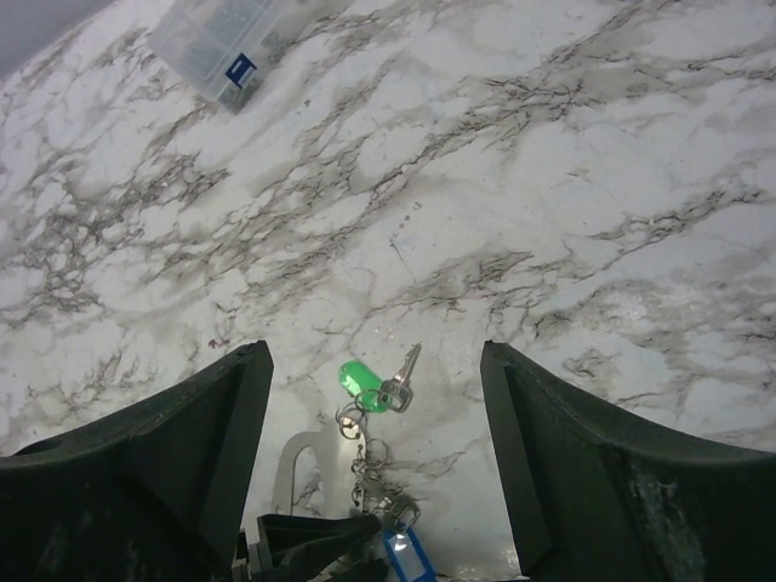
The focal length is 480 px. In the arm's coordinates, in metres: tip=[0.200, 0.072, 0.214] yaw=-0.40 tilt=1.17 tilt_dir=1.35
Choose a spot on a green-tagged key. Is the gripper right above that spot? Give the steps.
Green-tagged key: pixel (357, 378)
Where the gripper would land: (500, 392)
Offset right in the image ≈ -0.109 m
Offset up in the image ≈ 0.014 m
Image right, in the arm's axes = (cos(yaw), sin(yaw)) = (cos(-0.40), sin(-0.40)) = (0.921, -0.389)
Image up, in the arm's axes = (-sin(yaw), cos(yaw)) = (0.389, 0.921)
Move = offset right · image right + offset up · image up = -0.109 · (0.921, -0.389) + 0.014 · (0.389, 0.921) = (-0.095, 0.055) m
New position = tip + move = (0.200, 0.072) + (-0.095, 0.055) = (0.105, 0.127) m
Distance to move = √((-0.095)² + 0.055²) = 0.110 m
Lined up (within 0.02 m)? 0.110 ≥ 0.02, so no
